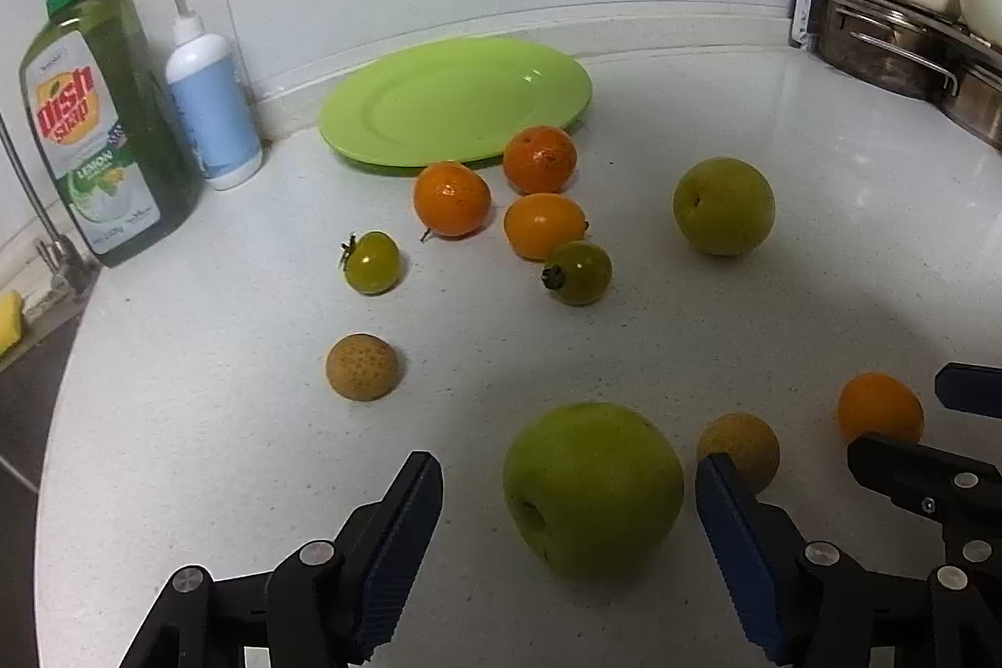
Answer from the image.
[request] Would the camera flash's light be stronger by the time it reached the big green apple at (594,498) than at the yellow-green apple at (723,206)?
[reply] yes
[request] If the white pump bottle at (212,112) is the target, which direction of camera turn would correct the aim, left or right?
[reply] left
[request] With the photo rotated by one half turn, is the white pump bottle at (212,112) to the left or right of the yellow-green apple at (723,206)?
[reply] right
